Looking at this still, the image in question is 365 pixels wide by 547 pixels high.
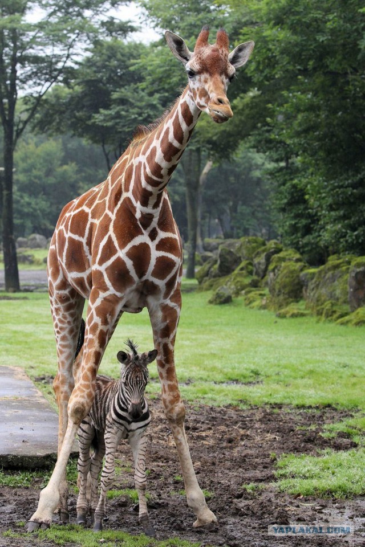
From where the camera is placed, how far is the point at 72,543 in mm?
4730

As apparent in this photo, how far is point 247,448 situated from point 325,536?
255 centimetres

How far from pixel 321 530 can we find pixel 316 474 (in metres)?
1.29

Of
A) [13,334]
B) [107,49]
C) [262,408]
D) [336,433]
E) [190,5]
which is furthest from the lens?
[107,49]

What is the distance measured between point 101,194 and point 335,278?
43.7ft

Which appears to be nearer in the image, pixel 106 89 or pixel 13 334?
pixel 13 334

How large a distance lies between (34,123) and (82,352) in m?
29.8

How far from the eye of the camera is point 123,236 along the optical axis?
5.21 meters

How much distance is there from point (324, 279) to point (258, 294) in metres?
4.39

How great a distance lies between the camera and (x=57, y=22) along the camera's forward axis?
27828mm

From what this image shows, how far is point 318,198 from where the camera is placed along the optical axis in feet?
68.3

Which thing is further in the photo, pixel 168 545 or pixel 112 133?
pixel 112 133

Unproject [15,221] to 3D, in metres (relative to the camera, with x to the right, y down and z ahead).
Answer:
(-15.05, -4.66, 63.50)

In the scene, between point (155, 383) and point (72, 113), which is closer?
point (155, 383)

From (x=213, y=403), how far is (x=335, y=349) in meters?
4.78

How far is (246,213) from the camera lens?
63.5 m

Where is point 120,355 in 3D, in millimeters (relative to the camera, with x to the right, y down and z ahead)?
(-466, 611, 5254)

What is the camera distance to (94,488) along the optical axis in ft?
18.0

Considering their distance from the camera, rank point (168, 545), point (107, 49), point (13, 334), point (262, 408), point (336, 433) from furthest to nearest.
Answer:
point (107, 49) > point (13, 334) > point (262, 408) > point (336, 433) > point (168, 545)

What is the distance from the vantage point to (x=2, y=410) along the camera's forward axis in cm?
761

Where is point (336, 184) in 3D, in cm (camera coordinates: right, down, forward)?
(414, -240, 1895)

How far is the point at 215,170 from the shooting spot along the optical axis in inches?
2522

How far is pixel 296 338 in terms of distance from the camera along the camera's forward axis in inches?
605
